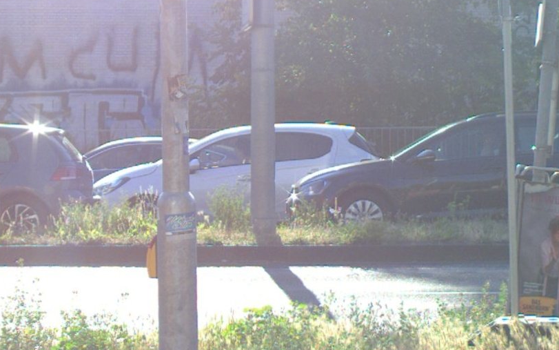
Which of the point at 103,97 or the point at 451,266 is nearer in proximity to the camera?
the point at 451,266

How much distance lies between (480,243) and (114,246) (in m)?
3.56

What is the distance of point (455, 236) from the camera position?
2310 cm

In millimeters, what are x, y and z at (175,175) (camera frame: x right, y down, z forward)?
(-1311, 3, 29743)

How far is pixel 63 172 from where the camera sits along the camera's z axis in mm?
26208

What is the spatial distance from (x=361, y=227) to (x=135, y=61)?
27594 mm

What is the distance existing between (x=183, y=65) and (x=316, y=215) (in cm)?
2656

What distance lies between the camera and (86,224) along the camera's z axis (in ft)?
78.3

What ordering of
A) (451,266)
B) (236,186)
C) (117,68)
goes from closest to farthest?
1. (451,266)
2. (236,186)
3. (117,68)

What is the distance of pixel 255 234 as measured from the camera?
941 inches

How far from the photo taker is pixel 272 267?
22274 millimetres

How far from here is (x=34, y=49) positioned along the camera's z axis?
5026 centimetres

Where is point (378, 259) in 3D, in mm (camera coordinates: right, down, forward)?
(952, 808, 22782)

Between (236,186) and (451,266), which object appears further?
(236,186)

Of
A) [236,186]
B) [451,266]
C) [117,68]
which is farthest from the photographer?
[117,68]

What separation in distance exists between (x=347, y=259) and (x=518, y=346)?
10870mm

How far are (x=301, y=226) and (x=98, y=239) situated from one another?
230 centimetres

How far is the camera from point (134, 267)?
72.9ft

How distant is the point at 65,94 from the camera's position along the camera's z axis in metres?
50.5

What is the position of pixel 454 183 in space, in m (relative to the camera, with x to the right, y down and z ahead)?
(1.92, 0.10, 25.93)

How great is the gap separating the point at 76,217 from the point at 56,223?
263mm

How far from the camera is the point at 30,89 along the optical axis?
165 ft
